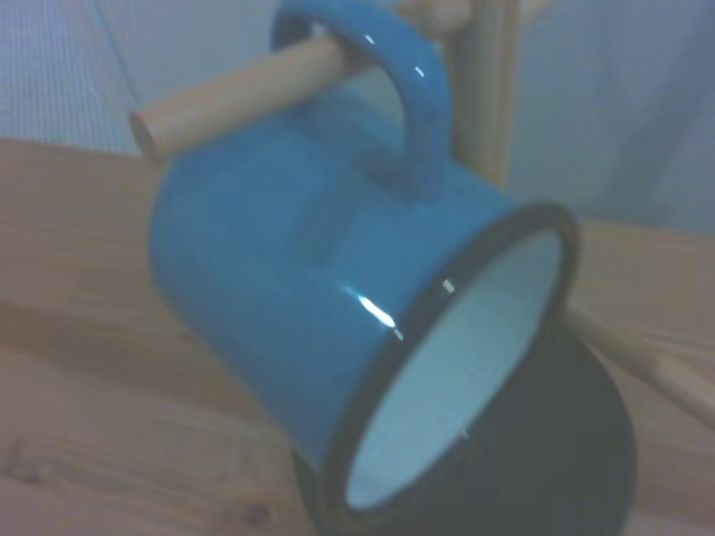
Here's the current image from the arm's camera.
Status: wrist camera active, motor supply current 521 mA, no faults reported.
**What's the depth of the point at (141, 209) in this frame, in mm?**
469 millimeters

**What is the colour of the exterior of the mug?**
Blue

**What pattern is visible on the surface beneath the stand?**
Wood grain with knots

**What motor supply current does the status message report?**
521 mA

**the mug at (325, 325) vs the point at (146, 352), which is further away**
the point at (146, 352)

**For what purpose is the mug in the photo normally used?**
It is normally used for drinking beverages.

